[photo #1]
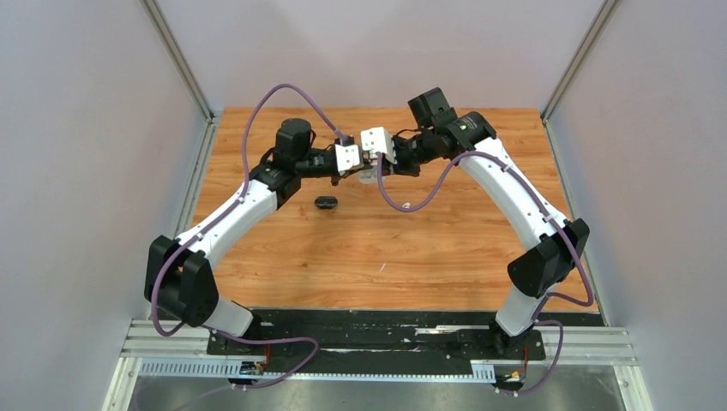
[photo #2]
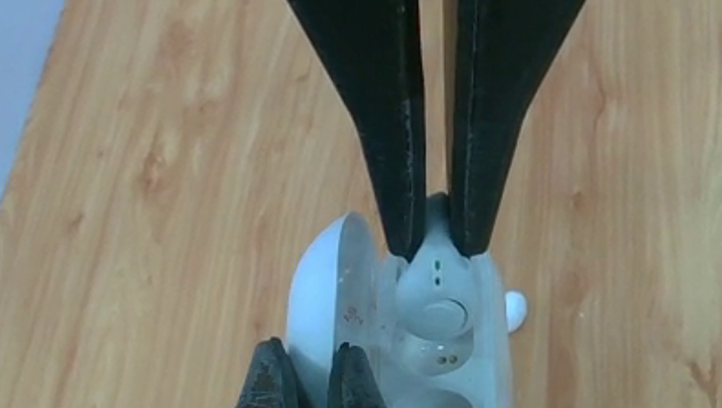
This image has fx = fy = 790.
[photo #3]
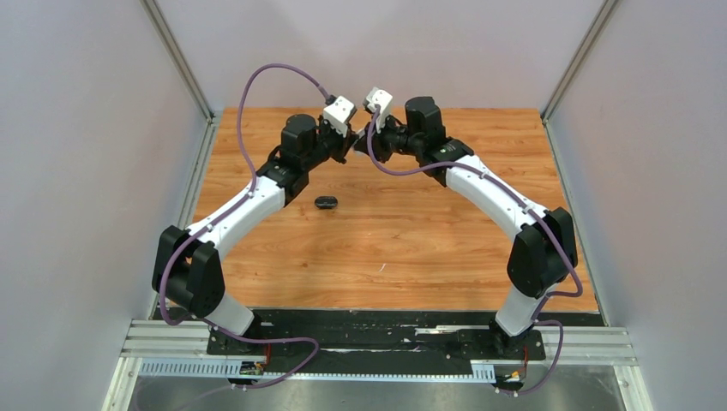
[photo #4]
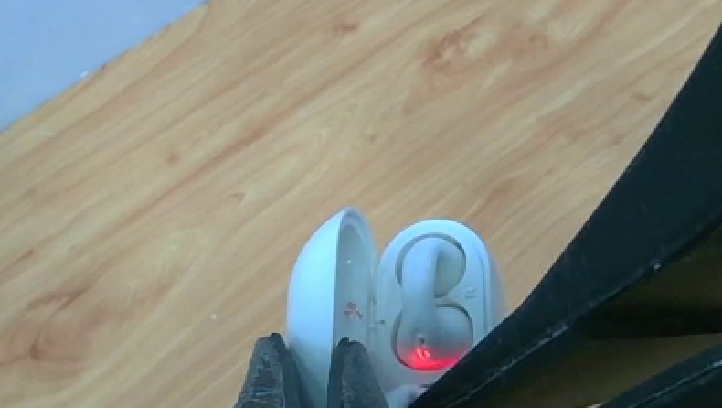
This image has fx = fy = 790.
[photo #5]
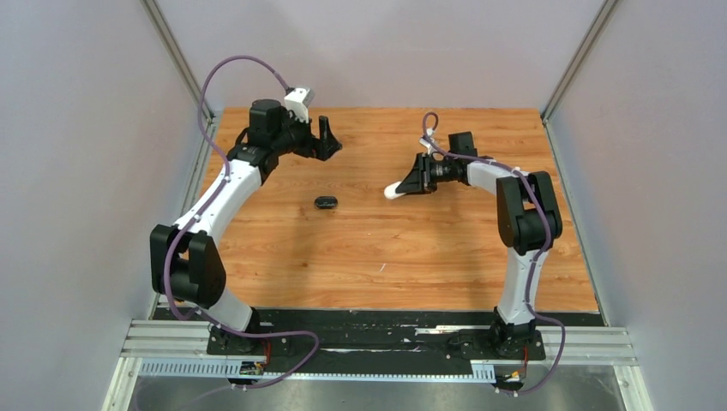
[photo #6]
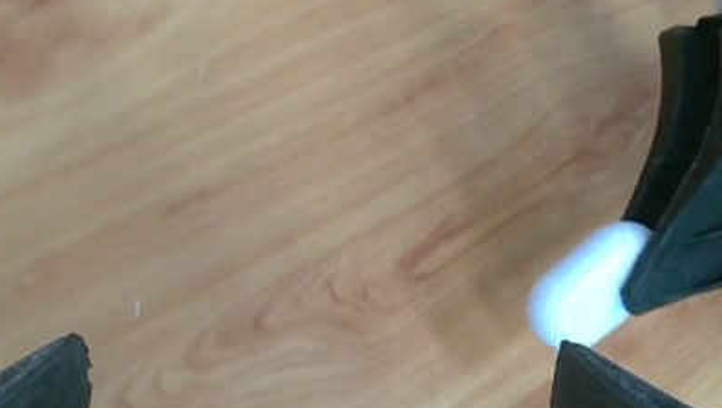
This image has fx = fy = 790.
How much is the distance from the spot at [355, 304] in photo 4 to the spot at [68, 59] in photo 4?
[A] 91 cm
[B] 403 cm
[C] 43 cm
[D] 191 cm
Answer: [C] 43 cm
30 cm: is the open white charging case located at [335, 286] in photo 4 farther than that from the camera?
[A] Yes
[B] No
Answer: [B] No
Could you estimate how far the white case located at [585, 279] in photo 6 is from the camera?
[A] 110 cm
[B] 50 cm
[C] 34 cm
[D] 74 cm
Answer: [C] 34 cm
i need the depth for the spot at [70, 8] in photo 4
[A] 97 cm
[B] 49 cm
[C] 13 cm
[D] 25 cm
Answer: [B] 49 cm
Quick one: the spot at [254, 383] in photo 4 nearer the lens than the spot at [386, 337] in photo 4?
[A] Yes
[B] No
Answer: [A] Yes
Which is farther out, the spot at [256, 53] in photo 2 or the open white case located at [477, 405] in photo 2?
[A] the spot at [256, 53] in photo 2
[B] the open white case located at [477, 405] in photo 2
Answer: [A] the spot at [256, 53] in photo 2
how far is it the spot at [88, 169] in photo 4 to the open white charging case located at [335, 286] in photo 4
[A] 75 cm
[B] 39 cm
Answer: [B] 39 cm
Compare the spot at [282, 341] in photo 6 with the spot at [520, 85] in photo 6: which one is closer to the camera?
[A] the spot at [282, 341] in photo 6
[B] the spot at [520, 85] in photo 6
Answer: [A] the spot at [282, 341] in photo 6
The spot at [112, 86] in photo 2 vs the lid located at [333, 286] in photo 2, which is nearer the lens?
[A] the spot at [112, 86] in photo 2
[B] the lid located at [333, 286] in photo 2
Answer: [B] the lid located at [333, 286] in photo 2
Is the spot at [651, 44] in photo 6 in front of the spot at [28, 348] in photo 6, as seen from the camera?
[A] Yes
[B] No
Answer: [B] No
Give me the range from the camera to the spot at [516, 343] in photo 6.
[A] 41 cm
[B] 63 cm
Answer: [A] 41 cm
